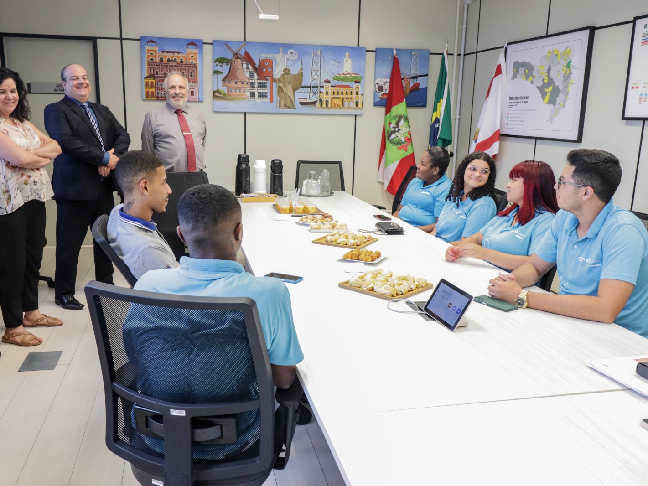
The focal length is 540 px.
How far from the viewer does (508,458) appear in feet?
3.64

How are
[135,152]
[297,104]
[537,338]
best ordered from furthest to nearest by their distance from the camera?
1. [297,104]
2. [135,152]
3. [537,338]

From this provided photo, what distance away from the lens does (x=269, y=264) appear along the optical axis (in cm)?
252

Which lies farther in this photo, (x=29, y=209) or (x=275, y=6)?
(x=275, y=6)

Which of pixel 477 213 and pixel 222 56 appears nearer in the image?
pixel 477 213

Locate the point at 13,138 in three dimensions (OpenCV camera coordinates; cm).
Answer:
(-173, -58, 296)

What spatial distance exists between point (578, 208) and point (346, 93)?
393cm

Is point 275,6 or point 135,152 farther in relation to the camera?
point 275,6

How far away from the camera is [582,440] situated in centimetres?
117

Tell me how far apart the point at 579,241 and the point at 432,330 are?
2.49 ft

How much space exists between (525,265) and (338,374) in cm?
125

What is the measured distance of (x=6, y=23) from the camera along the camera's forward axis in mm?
4809

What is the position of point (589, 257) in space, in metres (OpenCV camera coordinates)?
(1.00, 0.05, 2.06)

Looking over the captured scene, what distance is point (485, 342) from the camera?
169 cm

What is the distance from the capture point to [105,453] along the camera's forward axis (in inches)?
86.2

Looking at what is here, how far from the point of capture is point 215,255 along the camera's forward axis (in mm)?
1402

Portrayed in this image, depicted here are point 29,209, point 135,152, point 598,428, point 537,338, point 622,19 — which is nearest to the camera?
point 598,428

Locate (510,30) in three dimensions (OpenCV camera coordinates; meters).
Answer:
(1.70, -1.94, 4.94)

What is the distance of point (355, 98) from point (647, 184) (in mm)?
3011

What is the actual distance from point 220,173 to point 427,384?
14.7 feet

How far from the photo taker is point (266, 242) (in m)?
2.97

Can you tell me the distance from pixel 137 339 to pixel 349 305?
0.91 metres

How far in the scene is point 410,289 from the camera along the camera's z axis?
212cm
